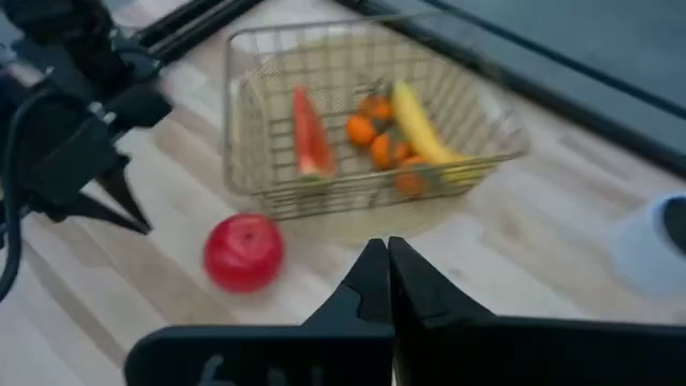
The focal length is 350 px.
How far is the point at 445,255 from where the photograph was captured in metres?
0.402

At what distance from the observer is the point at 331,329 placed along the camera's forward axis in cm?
3.6

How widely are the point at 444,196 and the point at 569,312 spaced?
18.5 cm

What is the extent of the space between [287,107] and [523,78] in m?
0.359

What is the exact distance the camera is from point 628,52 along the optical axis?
1690 millimetres

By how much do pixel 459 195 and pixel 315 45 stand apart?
1.095 feet

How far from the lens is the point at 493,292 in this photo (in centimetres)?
38.3

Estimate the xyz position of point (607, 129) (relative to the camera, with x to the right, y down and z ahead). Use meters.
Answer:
(0.367, -0.091, 0.485)

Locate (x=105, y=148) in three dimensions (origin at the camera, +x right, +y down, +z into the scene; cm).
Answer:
(-18.7, -3.6, 26.9)

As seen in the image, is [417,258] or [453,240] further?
[453,240]

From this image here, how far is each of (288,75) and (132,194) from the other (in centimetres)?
30.2

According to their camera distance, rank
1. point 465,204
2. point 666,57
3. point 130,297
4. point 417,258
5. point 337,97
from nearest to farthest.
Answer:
1. point 417,258
2. point 130,297
3. point 465,204
4. point 337,97
5. point 666,57

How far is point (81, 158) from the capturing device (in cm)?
25.9

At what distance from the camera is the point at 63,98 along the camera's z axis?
23.5cm

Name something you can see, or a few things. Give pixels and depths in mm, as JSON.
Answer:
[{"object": "apple", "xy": [243, 250], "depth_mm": 326}, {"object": "basket", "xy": [257, 128], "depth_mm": 480}]

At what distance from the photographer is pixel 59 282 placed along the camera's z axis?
36.8 centimetres

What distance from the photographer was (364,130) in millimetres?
440
